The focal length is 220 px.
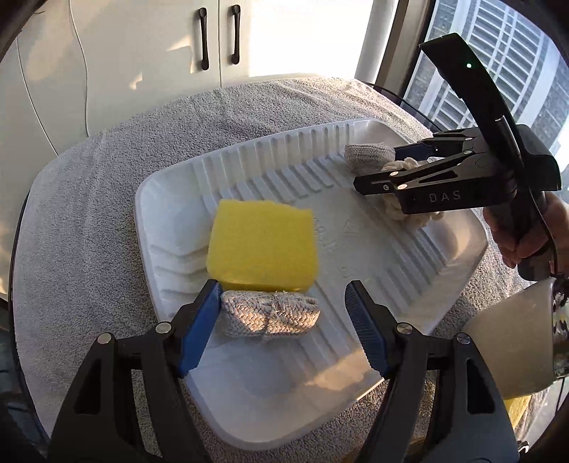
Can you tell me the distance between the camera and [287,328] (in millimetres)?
107

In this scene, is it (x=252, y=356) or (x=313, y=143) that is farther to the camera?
(x=313, y=143)

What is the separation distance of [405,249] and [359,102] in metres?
0.278

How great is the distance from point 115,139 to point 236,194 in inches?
8.58

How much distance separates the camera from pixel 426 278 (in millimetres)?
152

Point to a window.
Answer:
[498,71]

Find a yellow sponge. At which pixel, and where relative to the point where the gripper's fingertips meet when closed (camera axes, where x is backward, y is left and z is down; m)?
(263, 246), offset (0.002, 0.011, -0.024)

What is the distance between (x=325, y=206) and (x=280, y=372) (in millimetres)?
132

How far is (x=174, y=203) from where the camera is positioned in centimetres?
16.1

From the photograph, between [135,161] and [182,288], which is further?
[135,161]

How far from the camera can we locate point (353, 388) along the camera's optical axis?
108 mm

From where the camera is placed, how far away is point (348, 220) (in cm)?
17.6

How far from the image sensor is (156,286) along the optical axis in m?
0.104

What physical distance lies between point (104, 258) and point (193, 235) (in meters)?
0.085

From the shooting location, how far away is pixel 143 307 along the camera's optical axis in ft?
0.405

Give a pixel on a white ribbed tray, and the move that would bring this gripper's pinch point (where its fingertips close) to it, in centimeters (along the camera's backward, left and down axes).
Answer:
(356, 235), offset (-3.9, -5.9, -2.9)

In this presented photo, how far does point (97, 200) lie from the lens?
0.542ft

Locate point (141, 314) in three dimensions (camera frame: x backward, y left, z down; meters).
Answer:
(-0.120, 0.097, 0.059)

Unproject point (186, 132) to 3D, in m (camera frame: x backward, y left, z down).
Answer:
(-0.228, 0.115, -0.115)
